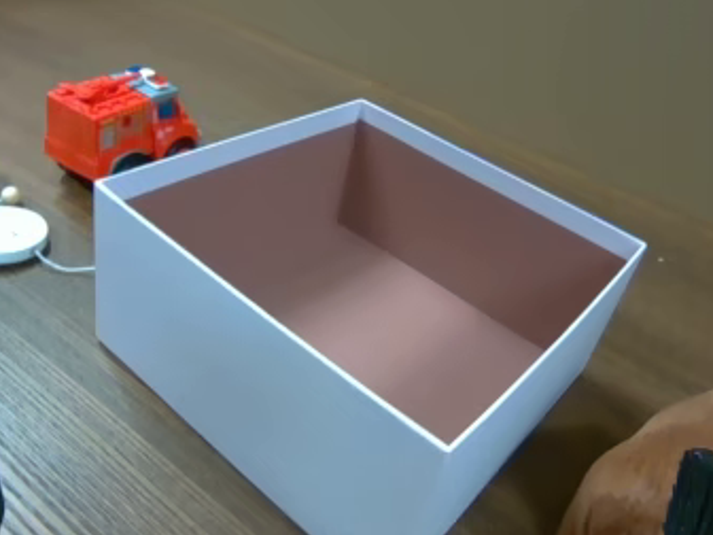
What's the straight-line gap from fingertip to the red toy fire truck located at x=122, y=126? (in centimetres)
37.0

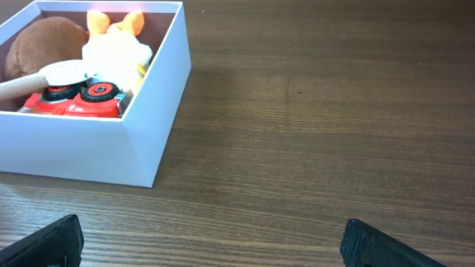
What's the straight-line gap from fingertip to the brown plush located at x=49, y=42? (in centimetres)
29.1

